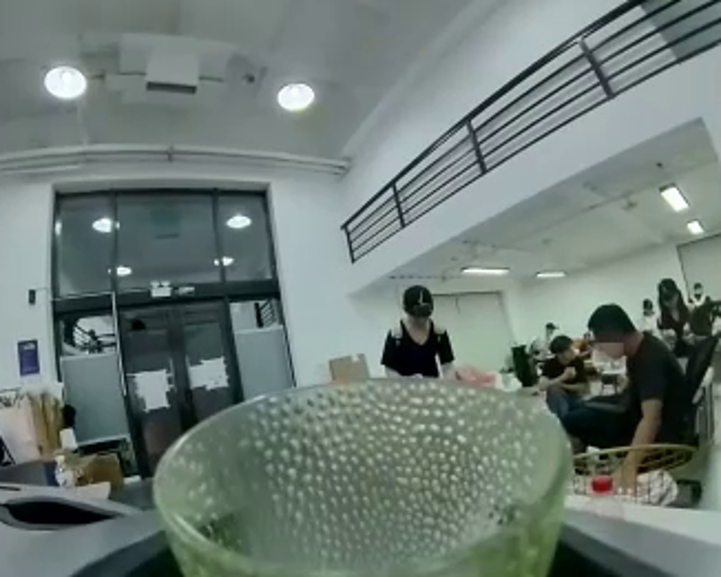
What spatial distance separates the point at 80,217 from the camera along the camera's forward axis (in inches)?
177.29

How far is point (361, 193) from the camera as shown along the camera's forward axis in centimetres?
606.8

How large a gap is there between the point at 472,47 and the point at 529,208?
2.331 meters

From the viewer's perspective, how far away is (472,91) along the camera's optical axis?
12.606ft

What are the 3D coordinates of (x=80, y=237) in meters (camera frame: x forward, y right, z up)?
(4.436, -4.430, 0.963)

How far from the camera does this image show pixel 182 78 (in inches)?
143.90

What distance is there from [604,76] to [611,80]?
7.6cm

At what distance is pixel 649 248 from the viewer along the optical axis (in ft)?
17.711

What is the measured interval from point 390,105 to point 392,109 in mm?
103

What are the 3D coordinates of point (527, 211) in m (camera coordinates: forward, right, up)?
(3.436, 1.823, 0.895)

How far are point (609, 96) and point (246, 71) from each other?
4607mm

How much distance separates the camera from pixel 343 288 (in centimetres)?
610.8

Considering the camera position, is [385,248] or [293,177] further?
[293,177]

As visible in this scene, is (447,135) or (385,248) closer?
(447,135)

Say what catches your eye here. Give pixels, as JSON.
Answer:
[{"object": "green dimpled cup", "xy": [368, 562]}]

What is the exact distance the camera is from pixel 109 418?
3.910 meters

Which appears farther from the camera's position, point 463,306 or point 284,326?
point 463,306

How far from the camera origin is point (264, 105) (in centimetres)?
515.8
